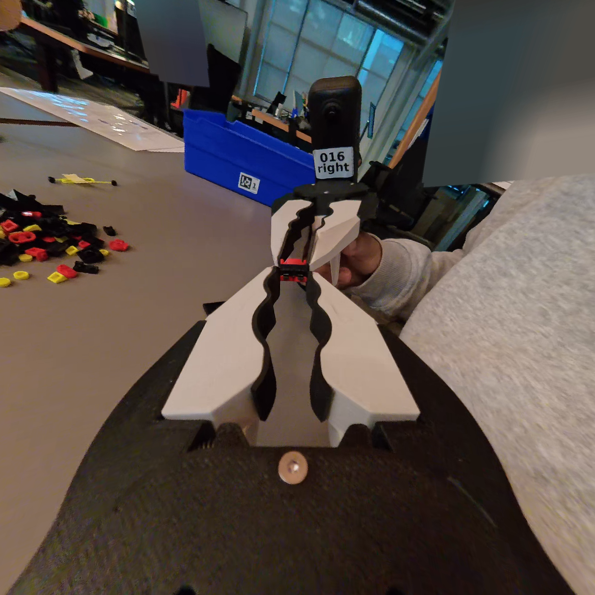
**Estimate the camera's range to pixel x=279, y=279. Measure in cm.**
About 13.5cm.

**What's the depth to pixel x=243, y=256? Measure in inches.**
13.3in from the camera.

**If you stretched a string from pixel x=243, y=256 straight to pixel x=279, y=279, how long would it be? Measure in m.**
Straight line: 0.218m.

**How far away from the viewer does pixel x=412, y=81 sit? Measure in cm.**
About 490.8cm from the camera.

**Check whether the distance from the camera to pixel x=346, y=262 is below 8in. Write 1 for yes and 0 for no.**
0

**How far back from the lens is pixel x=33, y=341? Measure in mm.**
Roughly 162mm from the viewpoint.

